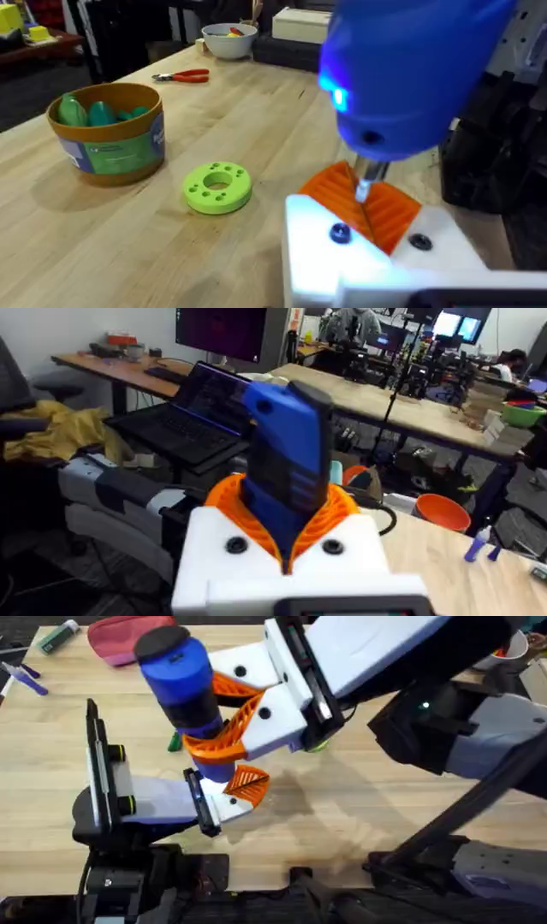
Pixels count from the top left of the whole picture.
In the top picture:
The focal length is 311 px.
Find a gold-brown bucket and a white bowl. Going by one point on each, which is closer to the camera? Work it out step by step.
Gold-brown bucket: pixel (108, 128), depth ~ 36.5 cm
White bowl: pixel (228, 38), depth ~ 80.0 cm
Compare the depths: 36.5 < 80.0
Closer to the camera: gold-brown bucket
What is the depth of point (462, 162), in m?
0.446
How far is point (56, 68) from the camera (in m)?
3.239
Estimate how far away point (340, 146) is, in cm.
52.1
